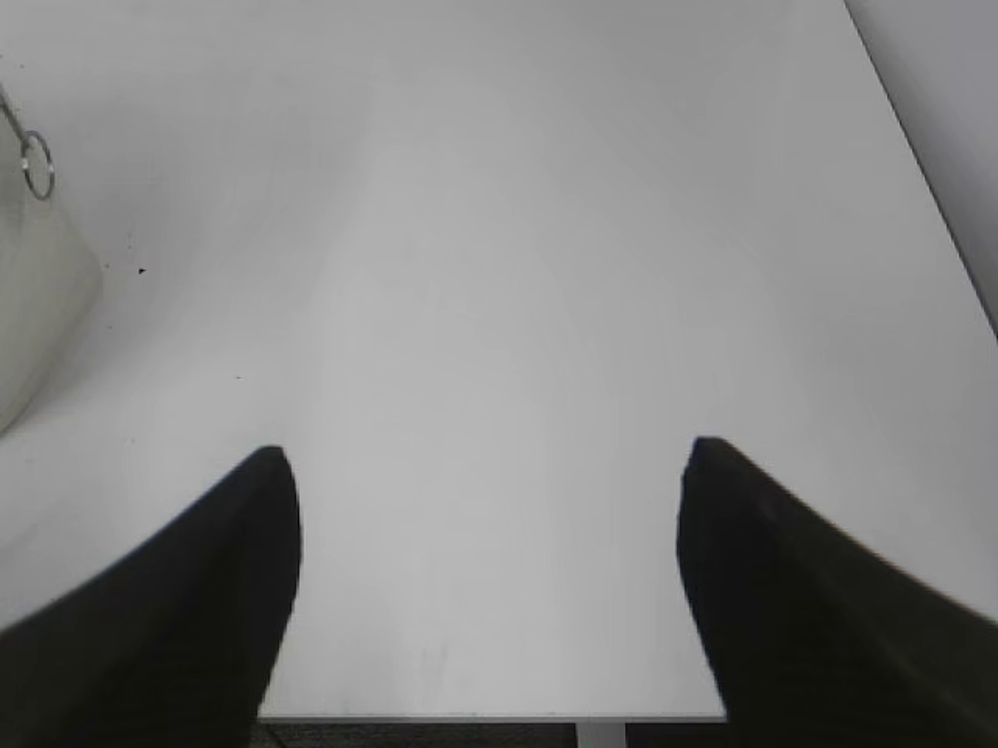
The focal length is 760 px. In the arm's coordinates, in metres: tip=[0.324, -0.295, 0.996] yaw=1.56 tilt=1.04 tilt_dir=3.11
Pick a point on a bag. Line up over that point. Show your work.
Bag: pixel (39, 312)
Where the gripper would land: (469, 736)
Error right in the picture ≈ -0.200 m
Error up in the picture ≈ 0.172 m
Picture right, in the arm's axes = (cos(yaw), sin(yaw)) = (cos(1.56), sin(1.56)) = (0.011, 1.000)
Picture up, in the arm's axes = (-sin(yaw), cos(yaw)) = (-1.000, 0.011)
Move = error right × picture right + error up × picture up = -0.200 × (0.011, 1.000) + 0.172 × (-1.000, 0.011) = (-0.174, -0.198) m
Target = tip + move = (0.324, -0.295) + (-0.174, -0.198) = (0.150, -0.493) m
Distance to move = √((-0.174)² + (-0.198)²) = 0.264 m
Lined up already (within 0.02 m)? 0.264 ≥ 0.02, so no
